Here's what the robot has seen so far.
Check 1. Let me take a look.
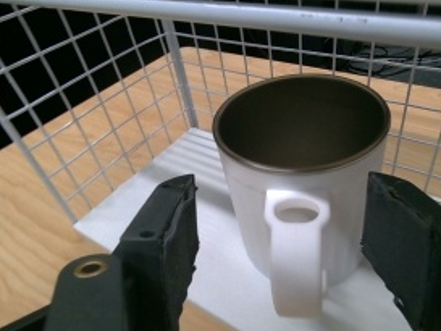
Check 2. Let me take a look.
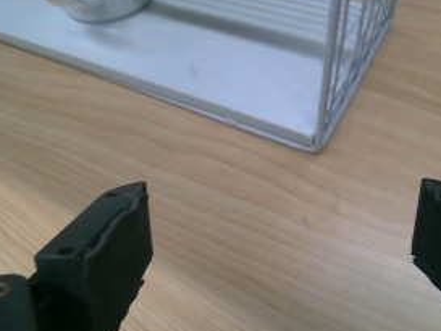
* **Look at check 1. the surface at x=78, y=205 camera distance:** 33.3 centimetres
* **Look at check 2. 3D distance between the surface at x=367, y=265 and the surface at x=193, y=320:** 8.7 centimetres
